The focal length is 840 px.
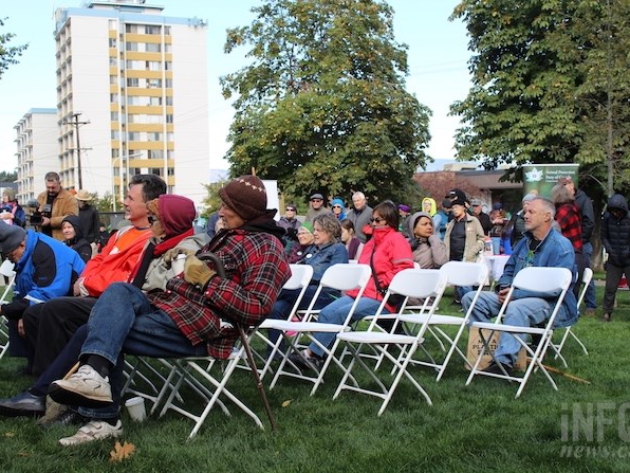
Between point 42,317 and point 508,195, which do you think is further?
point 508,195

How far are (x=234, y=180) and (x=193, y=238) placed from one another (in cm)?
54

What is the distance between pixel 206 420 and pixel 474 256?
23.6 ft

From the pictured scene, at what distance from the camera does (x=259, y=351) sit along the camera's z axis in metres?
7.41

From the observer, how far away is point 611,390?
18.6 ft

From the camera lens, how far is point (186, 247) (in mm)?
4792

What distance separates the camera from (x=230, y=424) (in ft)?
15.2

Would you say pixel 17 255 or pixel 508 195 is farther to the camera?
pixel 508 195

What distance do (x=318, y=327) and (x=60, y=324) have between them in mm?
1637

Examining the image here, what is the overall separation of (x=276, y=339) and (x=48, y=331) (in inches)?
85.6

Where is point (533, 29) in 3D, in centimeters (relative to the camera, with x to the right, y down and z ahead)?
(577, -547, 2236)

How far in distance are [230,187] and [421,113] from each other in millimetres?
27789

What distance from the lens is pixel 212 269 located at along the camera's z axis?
4471mm

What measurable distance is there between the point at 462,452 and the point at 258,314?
1.23 metres

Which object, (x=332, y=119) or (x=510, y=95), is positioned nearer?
(x=510, y=95)

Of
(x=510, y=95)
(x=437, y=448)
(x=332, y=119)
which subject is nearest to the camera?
(x=437, y=448)

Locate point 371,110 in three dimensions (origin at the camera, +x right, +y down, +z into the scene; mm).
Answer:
(2052, -4568, 30622)

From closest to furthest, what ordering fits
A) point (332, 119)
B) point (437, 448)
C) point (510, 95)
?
point (437, 448) < point (510, 95) < point (332, 119)

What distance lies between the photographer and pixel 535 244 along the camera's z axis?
22.2ft

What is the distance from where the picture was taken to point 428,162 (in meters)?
32.6

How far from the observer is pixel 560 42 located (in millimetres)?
18212

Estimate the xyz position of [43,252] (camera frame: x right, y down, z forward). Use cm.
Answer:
(-200, 12, 619)

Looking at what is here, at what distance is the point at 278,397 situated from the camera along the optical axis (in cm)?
554
